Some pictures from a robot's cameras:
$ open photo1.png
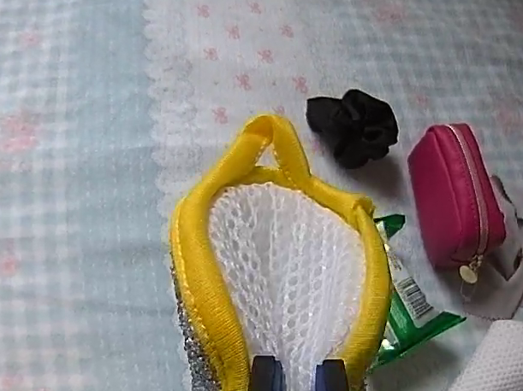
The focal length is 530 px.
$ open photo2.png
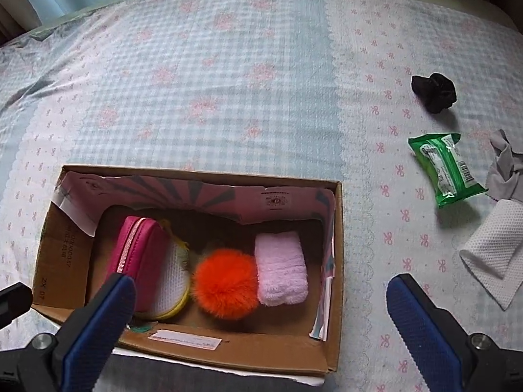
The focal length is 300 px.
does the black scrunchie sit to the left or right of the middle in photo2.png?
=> Right
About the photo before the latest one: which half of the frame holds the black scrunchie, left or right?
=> Right
